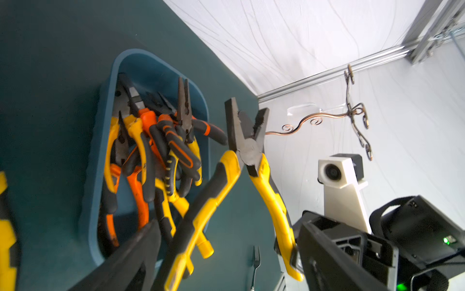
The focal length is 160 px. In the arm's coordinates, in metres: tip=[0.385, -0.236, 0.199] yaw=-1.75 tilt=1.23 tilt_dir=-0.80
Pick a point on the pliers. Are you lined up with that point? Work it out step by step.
Pliers: at (246, 147)
Spot straight below the gripper: (200, 231)
Error right in the image ~ 0.018 m
Error up in the image ~ 0.056 m
Image right, in the arm's axes = (cos(yaw), sin(yaw)) = (cos(-1.75), sin(-1.75)) = (-0.178, -0.984)
Image up, in the arm's axes = (-sin(yaw), cos(yaw)) = (0.984, -0.178)
Move = error right * image right + error up * image up = 0.018 * (-0.178, -0.984) + 0.056 * (0.984, -0.178) = (0.052, -0.028) m
Goal = tip + move = (0.385, -0.236) + (0.052, -0.028) = (0.437, -0.264) m
Length of the move = sqrt(0.052**2 + (-0.028)**2) = 0.059 m
Lined up (within 0.02 m)? 0.059 >= 0.02, so no
